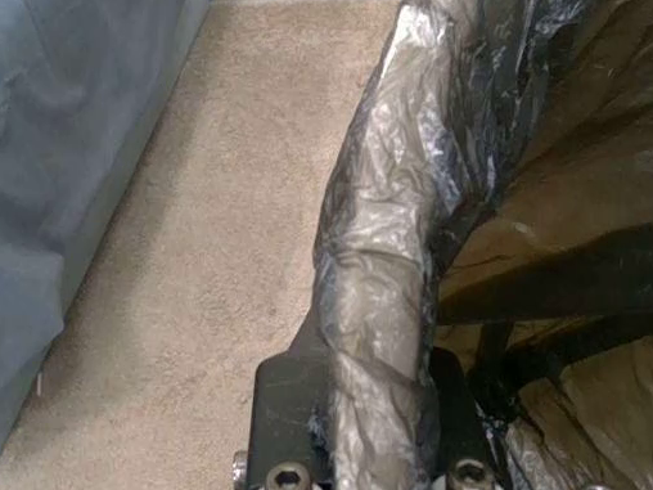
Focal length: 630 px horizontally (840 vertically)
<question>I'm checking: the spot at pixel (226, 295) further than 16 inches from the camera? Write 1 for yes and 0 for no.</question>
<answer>1</answer>
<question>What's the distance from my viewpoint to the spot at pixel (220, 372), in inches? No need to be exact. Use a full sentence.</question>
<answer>The estimated depth of the spot at pixel (220, 372) from the camera is 28 inches.</answer>
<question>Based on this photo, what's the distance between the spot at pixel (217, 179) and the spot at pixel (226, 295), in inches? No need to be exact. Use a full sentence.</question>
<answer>The vector from the spot at pixel (217, 179) to the spot at pixel (226, 295) has a length of 7 inches.</answer>
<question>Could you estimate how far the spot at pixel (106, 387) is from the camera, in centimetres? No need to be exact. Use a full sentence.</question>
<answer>The spot at pixel (106, 387) appears at a camera distance of 70 centimetres.</answer>
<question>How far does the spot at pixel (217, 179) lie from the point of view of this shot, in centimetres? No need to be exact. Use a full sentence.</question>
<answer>The spot at pixel (217, 179) sits 88 centimetres from the camera.</answer>
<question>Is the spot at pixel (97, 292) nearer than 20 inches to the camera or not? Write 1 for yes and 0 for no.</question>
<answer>0</answer>
